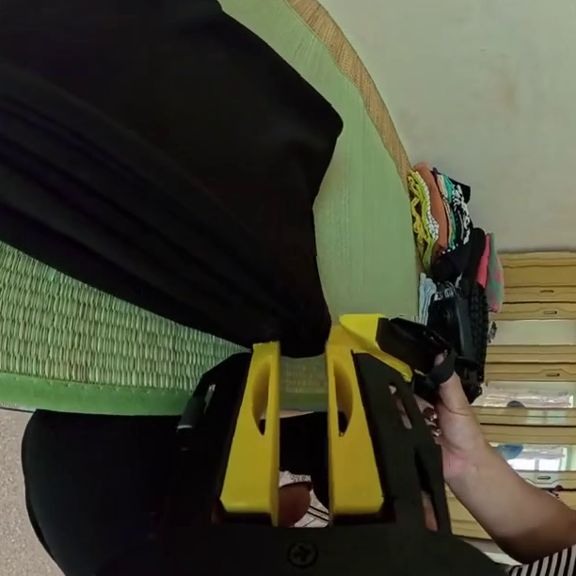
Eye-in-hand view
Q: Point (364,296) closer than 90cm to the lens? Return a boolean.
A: True
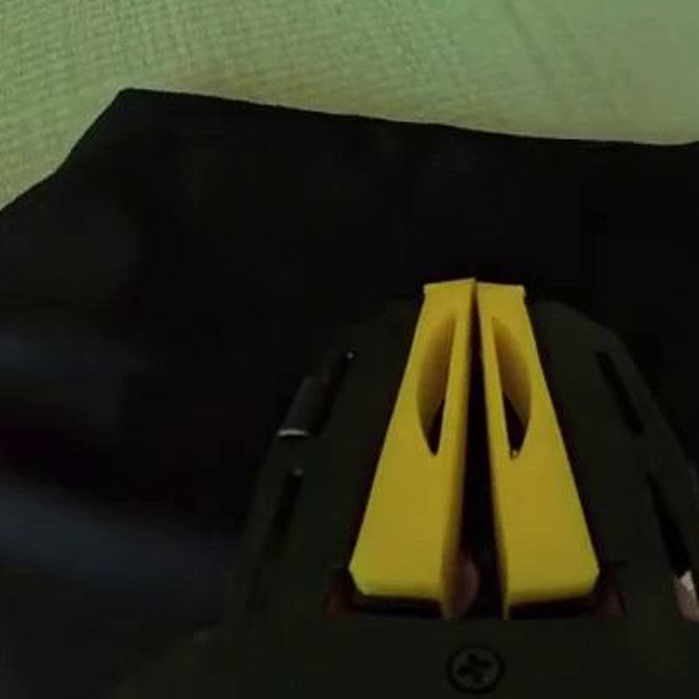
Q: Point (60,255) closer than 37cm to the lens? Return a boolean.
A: True
